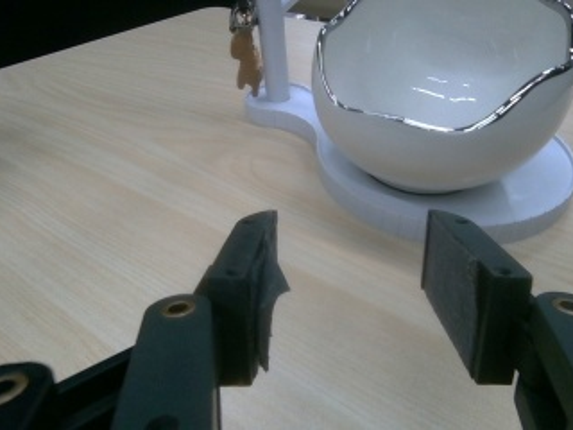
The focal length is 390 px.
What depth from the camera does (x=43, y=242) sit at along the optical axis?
23.2cm

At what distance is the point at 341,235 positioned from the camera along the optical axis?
0.219 metres

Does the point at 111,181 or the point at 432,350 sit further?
the point at 111,181

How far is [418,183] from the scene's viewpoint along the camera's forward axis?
195mm

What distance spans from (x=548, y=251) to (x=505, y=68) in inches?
4.21

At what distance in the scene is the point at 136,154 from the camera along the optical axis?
0.981ft

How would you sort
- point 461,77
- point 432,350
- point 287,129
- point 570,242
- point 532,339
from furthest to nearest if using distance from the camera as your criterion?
1. point 287,129
2. point 461,77
3. point 570,242
4. point 432,350
5. point 532,339

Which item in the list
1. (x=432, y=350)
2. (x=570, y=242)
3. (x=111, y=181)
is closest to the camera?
(x=432, y=350)

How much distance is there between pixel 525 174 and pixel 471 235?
0.600 feet

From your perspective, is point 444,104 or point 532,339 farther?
point 444,104

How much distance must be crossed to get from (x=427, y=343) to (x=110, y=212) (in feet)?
0.648

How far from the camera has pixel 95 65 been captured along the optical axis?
45.8 cm

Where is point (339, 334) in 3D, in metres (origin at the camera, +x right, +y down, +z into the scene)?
(0.024, 0.053, 0.172)

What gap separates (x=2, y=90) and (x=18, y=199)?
216 mm

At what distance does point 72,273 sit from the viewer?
0.695ft

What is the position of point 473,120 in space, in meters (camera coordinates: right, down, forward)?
(0.112, -0.056, 0.224)

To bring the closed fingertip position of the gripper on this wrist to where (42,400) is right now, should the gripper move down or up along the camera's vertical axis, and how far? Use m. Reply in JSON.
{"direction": "down", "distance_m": 0.018}

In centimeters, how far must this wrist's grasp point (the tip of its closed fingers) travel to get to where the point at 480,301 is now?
4.6

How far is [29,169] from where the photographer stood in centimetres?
29.4

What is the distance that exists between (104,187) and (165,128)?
8.3 centimetres

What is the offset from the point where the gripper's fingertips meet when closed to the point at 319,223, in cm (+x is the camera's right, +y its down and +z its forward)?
(0.2, -0.2, 11.6)

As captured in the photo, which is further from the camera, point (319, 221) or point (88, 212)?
point (88, 212)

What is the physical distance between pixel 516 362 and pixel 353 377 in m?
0.097

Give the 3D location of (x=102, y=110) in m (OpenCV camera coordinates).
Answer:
(-0.165, -0.095, 0.365)

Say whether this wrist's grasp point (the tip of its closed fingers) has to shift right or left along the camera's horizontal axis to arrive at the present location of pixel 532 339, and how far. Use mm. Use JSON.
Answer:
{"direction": "right", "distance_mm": 26}

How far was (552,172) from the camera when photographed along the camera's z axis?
22.7 cm

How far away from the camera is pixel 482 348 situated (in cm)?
7.2
